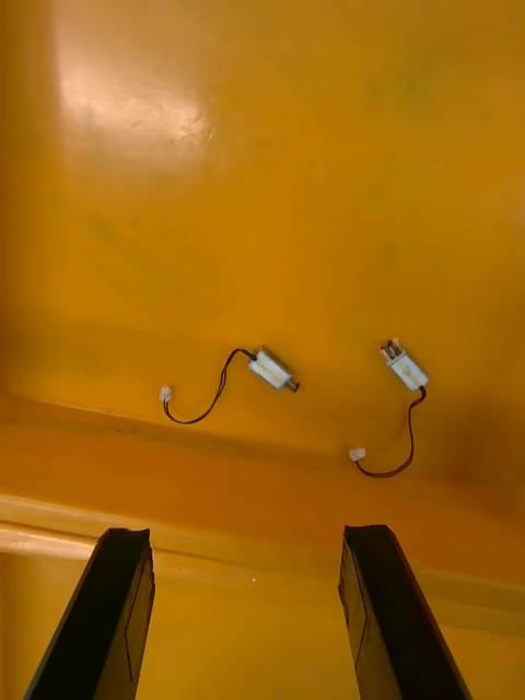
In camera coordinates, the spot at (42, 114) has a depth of 0.19 m.
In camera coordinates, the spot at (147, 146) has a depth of 0.19 m.
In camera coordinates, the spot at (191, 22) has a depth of 0.17 m.
